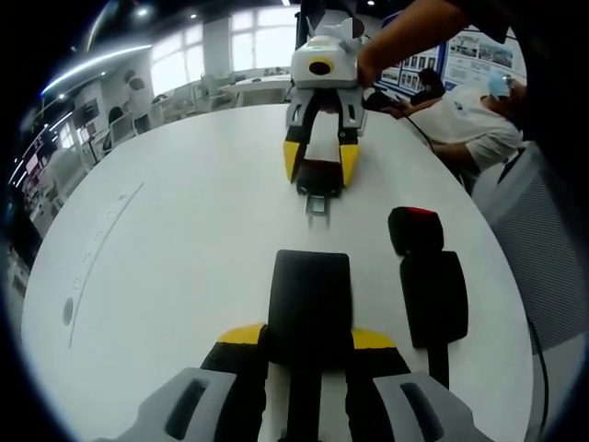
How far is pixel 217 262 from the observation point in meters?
0.16

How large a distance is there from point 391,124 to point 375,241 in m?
0.46

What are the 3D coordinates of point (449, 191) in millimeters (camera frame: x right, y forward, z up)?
(237, 245, 72)

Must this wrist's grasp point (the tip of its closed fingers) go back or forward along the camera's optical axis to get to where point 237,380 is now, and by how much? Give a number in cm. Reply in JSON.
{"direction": "back", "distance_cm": 5.9}

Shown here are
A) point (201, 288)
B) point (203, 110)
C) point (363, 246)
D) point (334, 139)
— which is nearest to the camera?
point (201, 288)

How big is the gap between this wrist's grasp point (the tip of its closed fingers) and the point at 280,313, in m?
0.03

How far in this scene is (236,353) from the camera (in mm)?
75

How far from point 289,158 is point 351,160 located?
0.07 m

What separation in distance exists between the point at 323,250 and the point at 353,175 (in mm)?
134

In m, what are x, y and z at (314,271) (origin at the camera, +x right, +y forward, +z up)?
(0.007, 0.116, -0.021)

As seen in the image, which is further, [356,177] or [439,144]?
[439,144]

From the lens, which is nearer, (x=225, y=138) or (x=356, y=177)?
(x=356, y=177)

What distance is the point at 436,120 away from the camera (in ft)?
1.95

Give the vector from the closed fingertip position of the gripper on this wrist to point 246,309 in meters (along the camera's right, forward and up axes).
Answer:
(-0.047, 0.020, 0.003)

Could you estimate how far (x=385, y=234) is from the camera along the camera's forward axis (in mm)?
184

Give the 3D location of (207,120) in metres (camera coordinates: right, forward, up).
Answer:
(-0.295, 0.468, 0.358)

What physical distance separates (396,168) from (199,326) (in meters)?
0.32

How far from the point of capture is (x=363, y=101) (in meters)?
0.20

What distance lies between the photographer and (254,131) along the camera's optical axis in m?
0.36

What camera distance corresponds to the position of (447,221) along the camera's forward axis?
0.20 metres

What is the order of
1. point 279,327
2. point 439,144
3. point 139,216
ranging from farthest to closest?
point 439,144 > point 139,216 > point 279,327

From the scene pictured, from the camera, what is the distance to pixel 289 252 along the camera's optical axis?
13.1 centimetres

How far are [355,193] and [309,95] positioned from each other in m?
0.14

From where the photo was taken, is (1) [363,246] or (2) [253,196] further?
(2) [253,196]

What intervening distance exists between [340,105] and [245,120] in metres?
0.33

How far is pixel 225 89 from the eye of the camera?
1.49 metres

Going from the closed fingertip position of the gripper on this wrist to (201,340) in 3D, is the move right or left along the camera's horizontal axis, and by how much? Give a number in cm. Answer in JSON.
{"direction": "left", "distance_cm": 8.0}
